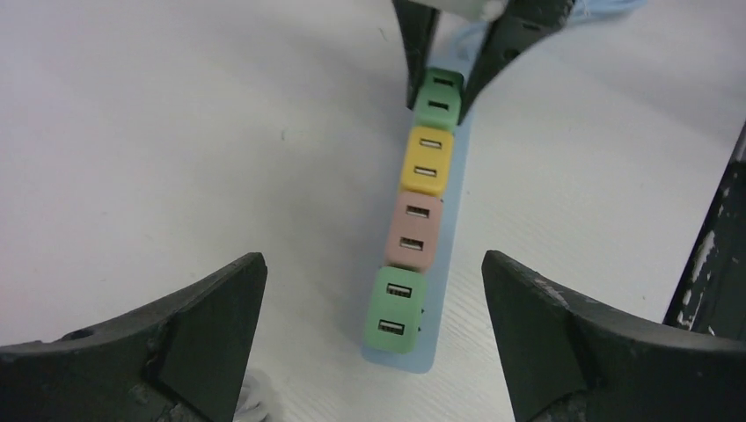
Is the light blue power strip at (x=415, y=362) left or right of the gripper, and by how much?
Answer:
25 millimetres to the right
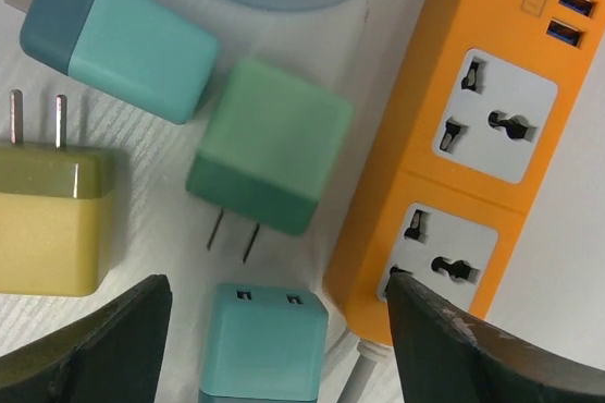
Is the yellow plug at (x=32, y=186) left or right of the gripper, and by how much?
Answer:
70 millimetres to the left
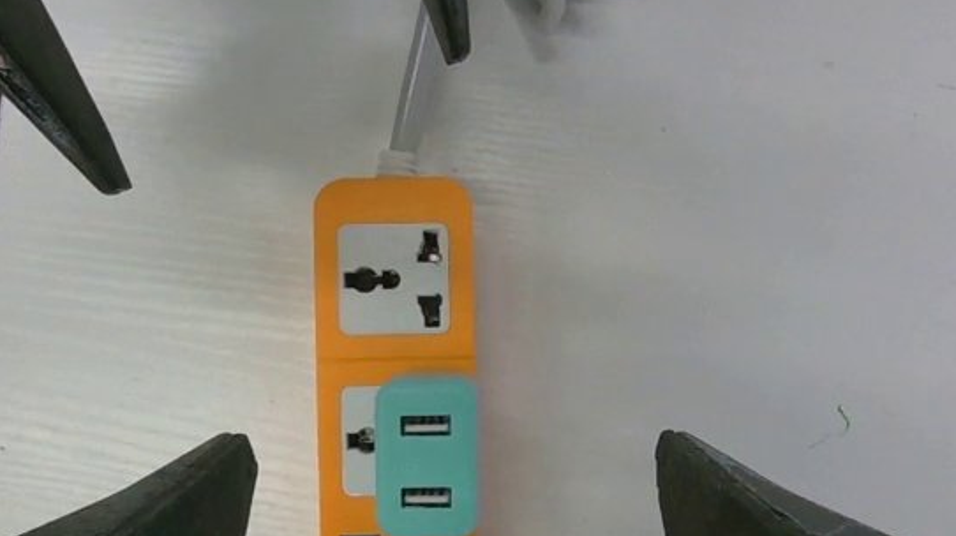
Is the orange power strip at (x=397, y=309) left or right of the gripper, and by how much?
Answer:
17 millimetres to the left
